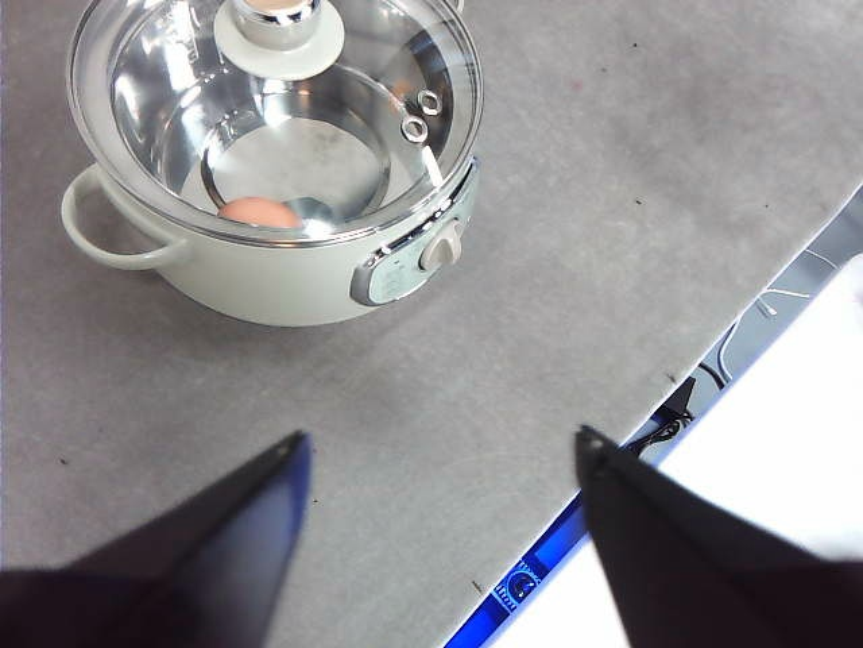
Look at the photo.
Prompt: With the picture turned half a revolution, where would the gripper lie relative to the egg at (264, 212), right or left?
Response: left

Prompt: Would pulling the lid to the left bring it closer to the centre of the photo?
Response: no

